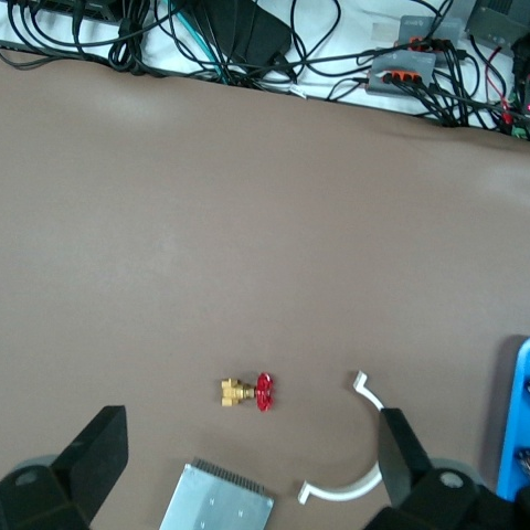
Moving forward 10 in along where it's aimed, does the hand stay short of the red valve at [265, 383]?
Yes.
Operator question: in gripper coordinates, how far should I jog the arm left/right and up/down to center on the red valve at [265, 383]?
0.4 in to the left and 5.2 in down.
